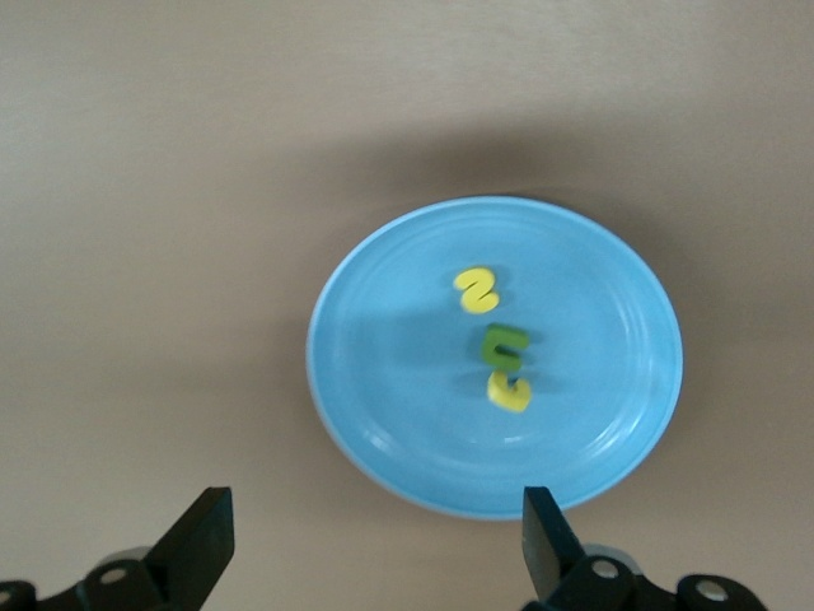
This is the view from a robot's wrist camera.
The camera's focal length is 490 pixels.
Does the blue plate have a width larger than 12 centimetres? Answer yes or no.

Yes.

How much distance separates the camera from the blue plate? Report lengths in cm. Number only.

28

